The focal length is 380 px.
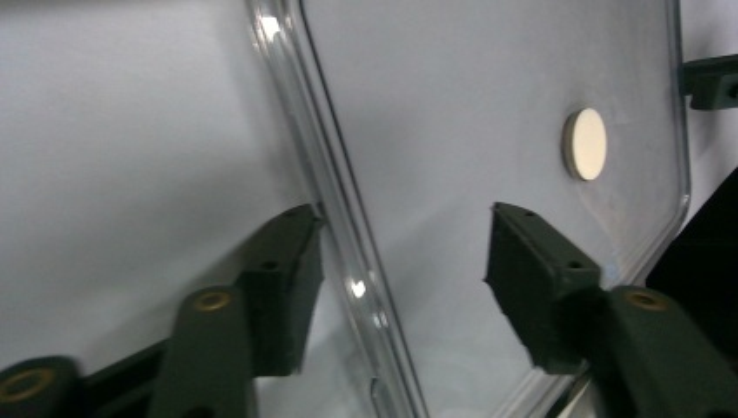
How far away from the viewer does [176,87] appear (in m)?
0.082

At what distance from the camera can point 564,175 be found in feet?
0.604

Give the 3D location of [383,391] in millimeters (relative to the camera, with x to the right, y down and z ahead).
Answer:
(5, 59, 123)

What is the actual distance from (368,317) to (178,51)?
3.44 inches

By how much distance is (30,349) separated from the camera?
0.071 meters

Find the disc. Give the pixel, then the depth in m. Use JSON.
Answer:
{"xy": [585, 145], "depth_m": 0.185}

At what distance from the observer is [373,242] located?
0.384ft

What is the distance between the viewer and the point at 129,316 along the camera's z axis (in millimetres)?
80

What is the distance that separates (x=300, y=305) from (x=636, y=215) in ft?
0.840

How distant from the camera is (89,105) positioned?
73 mm

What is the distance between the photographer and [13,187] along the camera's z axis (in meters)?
0.068

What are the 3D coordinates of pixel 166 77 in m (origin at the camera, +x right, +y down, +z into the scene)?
(-0.044, -0.028, 0.081)

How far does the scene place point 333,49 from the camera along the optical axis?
0.105 meters

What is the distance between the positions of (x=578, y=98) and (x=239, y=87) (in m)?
0.170

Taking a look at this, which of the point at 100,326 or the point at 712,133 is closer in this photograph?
the point at 100,326

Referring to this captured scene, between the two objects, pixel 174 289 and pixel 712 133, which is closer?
pixel 174 289

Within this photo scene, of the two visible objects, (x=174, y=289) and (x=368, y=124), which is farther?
(x=368, y=124)
